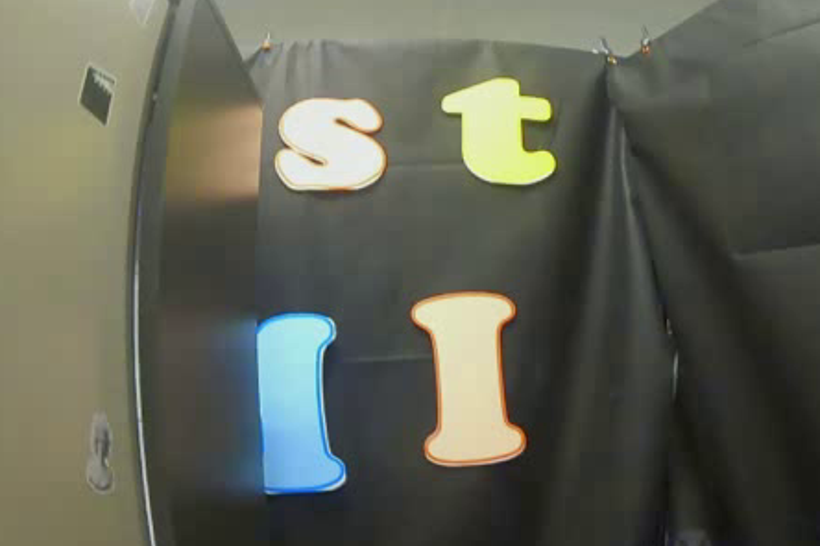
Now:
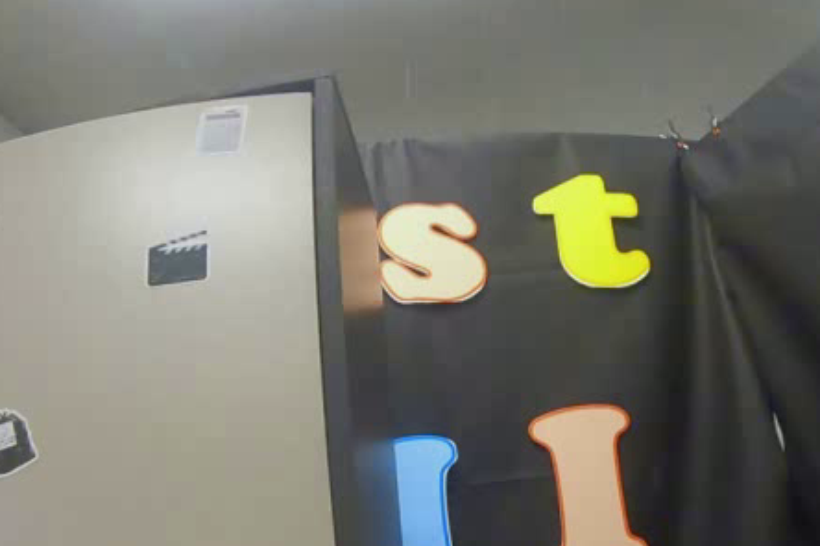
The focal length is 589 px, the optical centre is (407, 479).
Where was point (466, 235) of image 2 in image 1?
[370, 128]
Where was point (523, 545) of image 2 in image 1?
[397, 426]
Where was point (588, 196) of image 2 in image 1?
[501, 98]
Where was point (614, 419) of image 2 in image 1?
[499, 308]
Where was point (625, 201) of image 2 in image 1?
[538, 106]
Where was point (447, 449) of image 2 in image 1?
[326, 328]
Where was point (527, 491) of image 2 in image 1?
[404, 373]
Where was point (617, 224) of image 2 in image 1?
[527, 126]
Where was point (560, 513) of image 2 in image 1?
[437, 397]
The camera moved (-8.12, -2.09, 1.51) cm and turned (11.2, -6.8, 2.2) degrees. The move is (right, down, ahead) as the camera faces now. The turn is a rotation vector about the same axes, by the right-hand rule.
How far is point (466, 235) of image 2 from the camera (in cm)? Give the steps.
Same point in image 1: (370, 128)
Lens distortion: too large to triangulate
Depth ≈ 90.1 cm
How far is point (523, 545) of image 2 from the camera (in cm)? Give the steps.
Same point in image 1: (397, 426)
Lens distortion: too large to triangulate
Depth ≈ 82.4 cm
